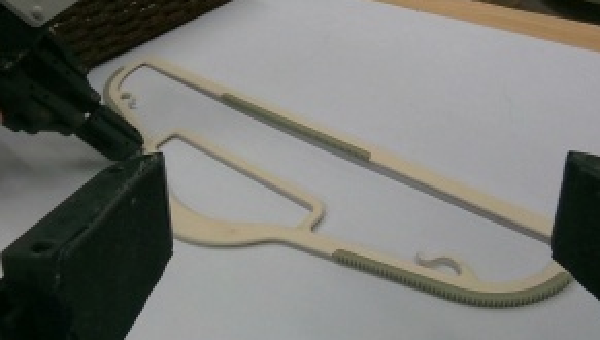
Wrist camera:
<question>Camera distance of point [287, 334]? Use centimeters. Leave out the unit.</question>
<answer>22.2</answer>
<question>How far is point [469, 256] from me, looking through this camera? Use centimeters. Leave out the unit.</question>
<answer>24.0</answer>
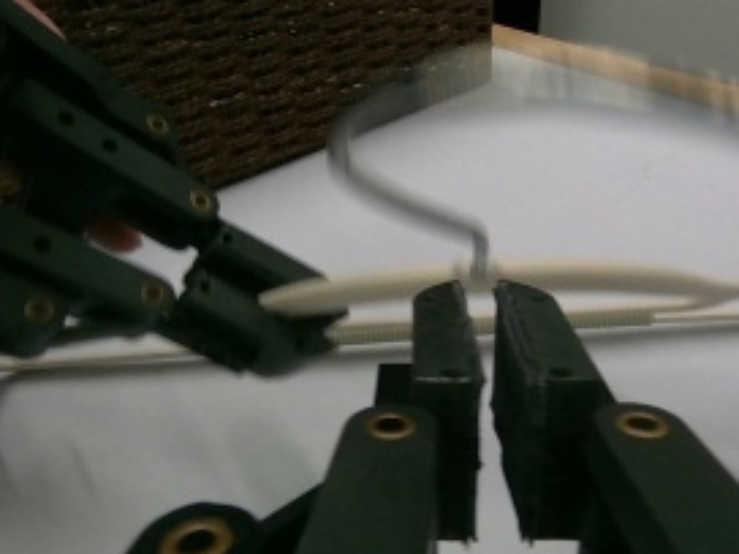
<question>Camera distance of point [66, 115]? Use centimeters. Leave out the unit.</question>
<answer>14.4</answer>
<question>How far is point [275, 229] from me, looking through this camera? Use centimeters. Leave out the unit.</question>
<answer>33.6</answer>
